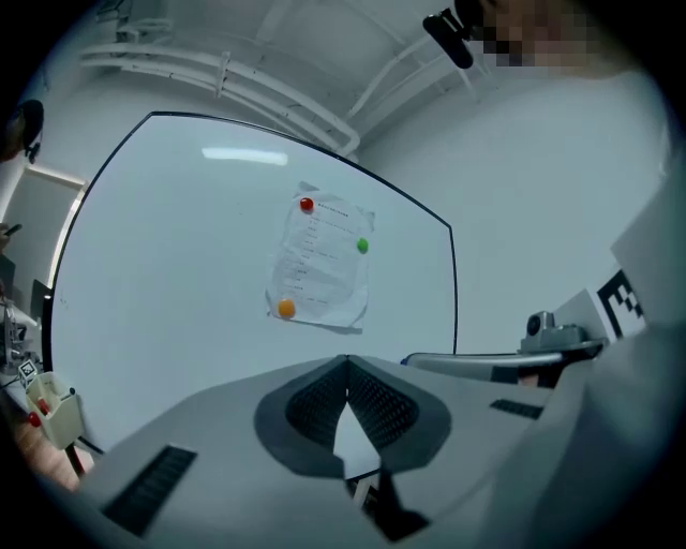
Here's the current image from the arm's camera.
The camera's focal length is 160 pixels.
Measure the width of the sheet @ [318, 264] from the image.
1. 0.198 m
2. 0.427 m
Answer: 1
Looking at this photo, what's the depth of the sheet @ [318, 264]?
1. 0.215 m
2. 0.322 m
3. 0.727 m
4. 0.484 m
Answer: 2
